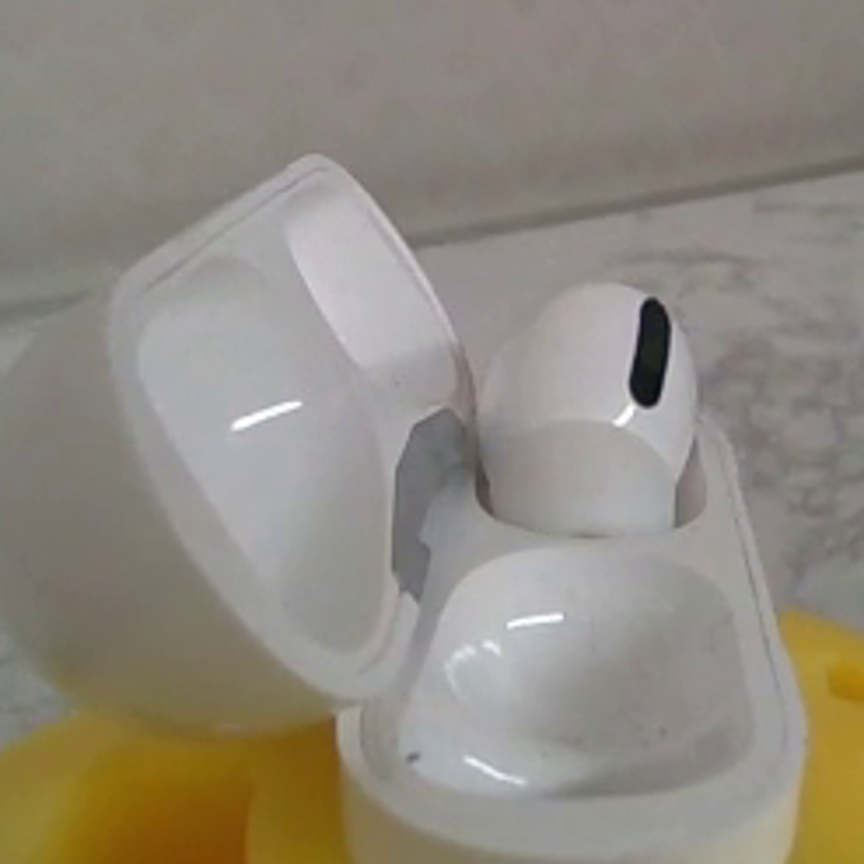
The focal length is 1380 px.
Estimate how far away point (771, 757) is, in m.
0.06
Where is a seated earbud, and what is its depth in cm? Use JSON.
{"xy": [592, 390], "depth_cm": 8.8}
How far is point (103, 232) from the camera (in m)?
0.64
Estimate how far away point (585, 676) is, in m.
0.07
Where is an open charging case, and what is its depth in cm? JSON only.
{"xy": [564, 820], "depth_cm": 5.7}
